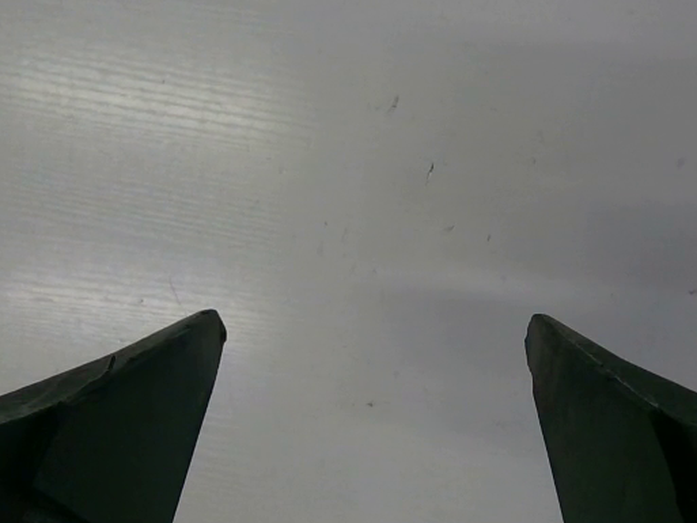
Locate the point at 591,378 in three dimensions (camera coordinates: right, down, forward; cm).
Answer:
(4.6, 2.2, 9.7)

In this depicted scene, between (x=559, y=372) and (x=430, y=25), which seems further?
(x=430, y=25)

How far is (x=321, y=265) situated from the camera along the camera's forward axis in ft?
0.884

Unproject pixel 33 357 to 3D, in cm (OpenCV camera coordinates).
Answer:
(-16.4, 5.0, 29.1)

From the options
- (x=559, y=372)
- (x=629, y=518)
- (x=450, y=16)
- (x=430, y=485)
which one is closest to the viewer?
(x=629, y=518)

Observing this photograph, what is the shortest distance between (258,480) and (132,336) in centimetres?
10.1

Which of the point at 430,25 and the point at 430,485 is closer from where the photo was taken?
the point at 430,25

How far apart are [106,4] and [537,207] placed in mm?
227

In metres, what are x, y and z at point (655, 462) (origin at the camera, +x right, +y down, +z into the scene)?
(0.044, 0.029, 0.073)

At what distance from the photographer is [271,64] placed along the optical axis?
0.256 meters

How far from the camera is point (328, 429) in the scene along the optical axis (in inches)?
11.17

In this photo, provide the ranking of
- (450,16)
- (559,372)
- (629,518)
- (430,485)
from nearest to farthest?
(629,518) < (559,372) < (450,16) < (430,485)

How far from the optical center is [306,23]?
25.1 centimetres

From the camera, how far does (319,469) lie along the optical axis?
11.33 inches

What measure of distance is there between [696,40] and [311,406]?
261mm

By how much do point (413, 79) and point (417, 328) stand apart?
0.400 ft

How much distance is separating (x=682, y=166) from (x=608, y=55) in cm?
6.5

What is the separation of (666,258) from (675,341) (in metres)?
0.044

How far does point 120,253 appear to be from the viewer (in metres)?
0.277

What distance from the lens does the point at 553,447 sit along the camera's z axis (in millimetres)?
121

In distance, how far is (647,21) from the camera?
0.779ft

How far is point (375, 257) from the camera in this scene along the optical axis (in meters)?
0.267

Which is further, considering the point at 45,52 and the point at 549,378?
the point at 45,52
